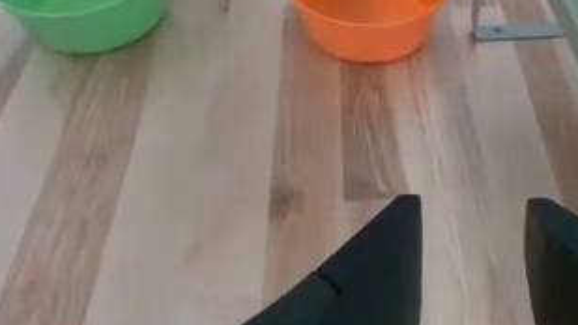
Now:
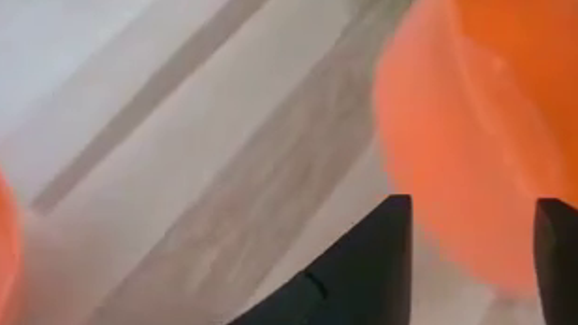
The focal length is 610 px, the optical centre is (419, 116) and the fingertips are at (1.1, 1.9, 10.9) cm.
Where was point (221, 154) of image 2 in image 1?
[5, 254]
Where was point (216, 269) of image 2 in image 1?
out of view
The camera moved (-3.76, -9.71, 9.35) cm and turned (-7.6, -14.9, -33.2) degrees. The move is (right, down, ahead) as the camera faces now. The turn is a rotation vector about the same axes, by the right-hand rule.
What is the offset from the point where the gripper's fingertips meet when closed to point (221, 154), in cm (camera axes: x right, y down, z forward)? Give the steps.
Match in image 1: (5, 254)
Lens distortion: small
Without the rotation = (5, 254) rotated by (7.6, 14.9, 33.2) degrees = (213, -13)
Disparity in y = -13 - 154 = -167 px
Pixels from centre = -13 - 116 = -129 px
Depth = (focal length * move down - pixels from centre * move ahead) / disparity = (610 * (-9.71) - (-129) * 9.35) / (-167) = (-5923.1 - (-1206.15)) / (-167) = -4716.95 / (-167) = 28.2 cm
Right of the camera = (x - centre x) * depth / focal length = (221 - 419) * 28.2 / 610 = -9.2 cm
Down from the camera = (y - centre y) * depth / focal length = (154 - 116) * 28.2 / 610 = 1.8 cm
From the fingertips = (right, down, depth) - fingertips = (-9.2, 1.8, 28.2) - (1.1, 1.9, 10.9) = (-10.3, -0.1, 17.3) cm
Is that point where the fingertips would close? no
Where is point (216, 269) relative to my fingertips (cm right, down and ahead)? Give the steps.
Match in image 1: out of view, so can't triangulate
Estimated depth ~ 25.4 cm
Right of the camera = (x - centre x) * depth / focal length = (216 - 419) * 25.4 / 610 = -8.5 cm
Down from the camera = (y - centre y) * depth / focal length = (269 - 116) * 25.4 / 610 = 6.4 cm
From the fingertips = (right, down, depth) - fingertips = (-8.5, 6.4, 25.4) - (1.1, 1.9, 10.9) = (-9.6, 4.5, 14.5) cm
Is that point where the fingertips would close? no
